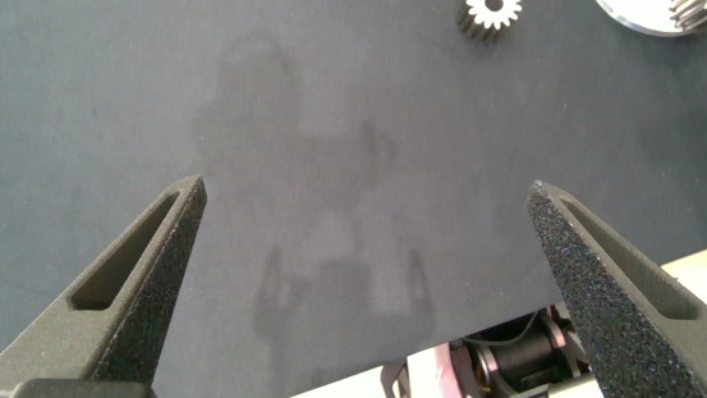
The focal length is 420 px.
- Estimate depth: the loose gear @ (494, 3). I need it in cm.
- The z-distance from the camera to the loose gear @ (494, 3) is 33.6 cm.
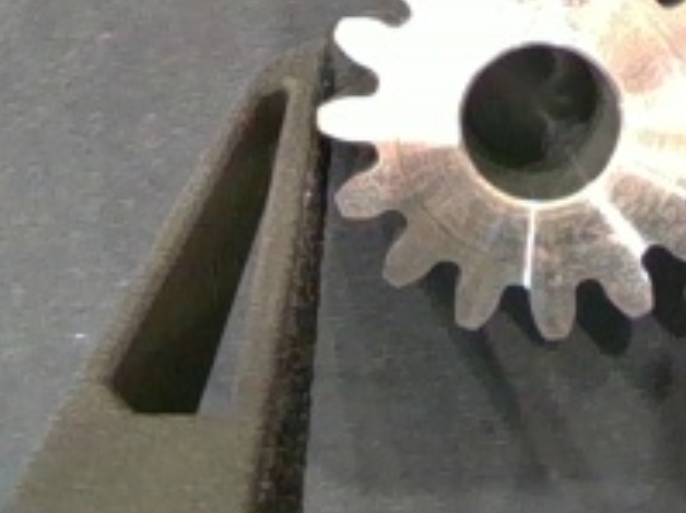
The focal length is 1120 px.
- Estimate depth: the surface at (174, 280). I need it in cm.
- The z-distance from the camera to the surface at (174, 280) is 9.2 cm.
